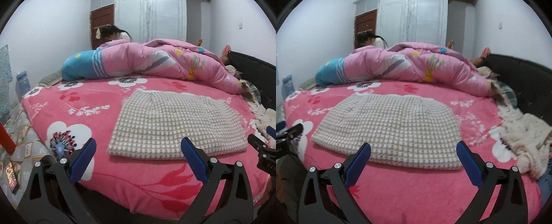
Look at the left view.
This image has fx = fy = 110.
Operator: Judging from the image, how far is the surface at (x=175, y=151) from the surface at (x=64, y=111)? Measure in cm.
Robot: 43.6 centimetres.
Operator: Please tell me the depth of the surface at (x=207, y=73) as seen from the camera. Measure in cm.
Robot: 60.7 centimetres.
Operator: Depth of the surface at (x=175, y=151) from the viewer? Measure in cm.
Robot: 21.4 centimetres.
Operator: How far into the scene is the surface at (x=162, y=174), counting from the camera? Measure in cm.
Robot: 19.3 centimetres.
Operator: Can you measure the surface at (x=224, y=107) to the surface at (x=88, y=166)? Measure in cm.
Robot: 51.1 centimetres.
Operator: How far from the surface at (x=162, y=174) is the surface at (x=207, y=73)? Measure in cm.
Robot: 72.4 centimetres.
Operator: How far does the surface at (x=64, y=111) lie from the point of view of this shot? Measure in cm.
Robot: 36.9 centimetres.
